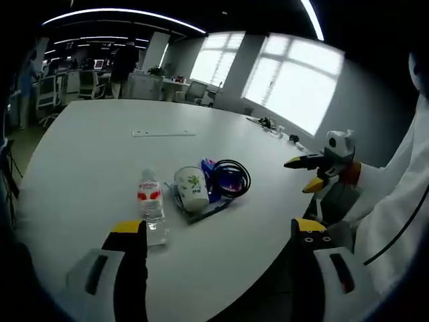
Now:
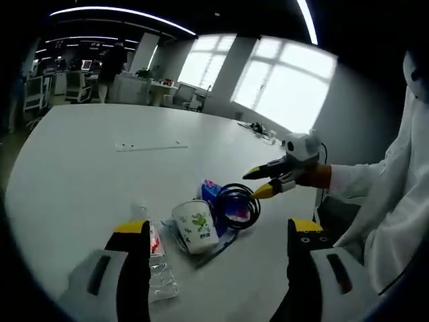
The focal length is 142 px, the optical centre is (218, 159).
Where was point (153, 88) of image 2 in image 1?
[166, 85]
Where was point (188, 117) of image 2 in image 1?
[198, 111]
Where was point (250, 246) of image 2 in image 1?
[240, 215]
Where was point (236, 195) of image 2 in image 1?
[230, 170]
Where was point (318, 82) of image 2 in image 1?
[325, 79]
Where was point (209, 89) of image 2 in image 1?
[220, 86]
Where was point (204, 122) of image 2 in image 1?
[214, 116]
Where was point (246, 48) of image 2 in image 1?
[255, 45]
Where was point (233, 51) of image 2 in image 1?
[243, 49]
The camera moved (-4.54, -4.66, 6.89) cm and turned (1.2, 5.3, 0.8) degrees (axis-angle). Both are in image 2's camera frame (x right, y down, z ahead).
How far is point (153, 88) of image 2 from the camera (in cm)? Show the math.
Same point in image 1: (166, 85)
Lens distortion: too large to triangulate
Depth by eye: about 327.0 cm
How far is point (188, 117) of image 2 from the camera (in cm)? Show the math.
Same point in image 1: (198, 111)
Lens distortion: small
With the camera's turn undone = (198, 111) rotated by (-1.2, -5.3, -0.8) degrees = (184, 114)
Shift in x = 184 - 188 = -4 px, too small to triangulate
Depth by eye: about 99.6 cm
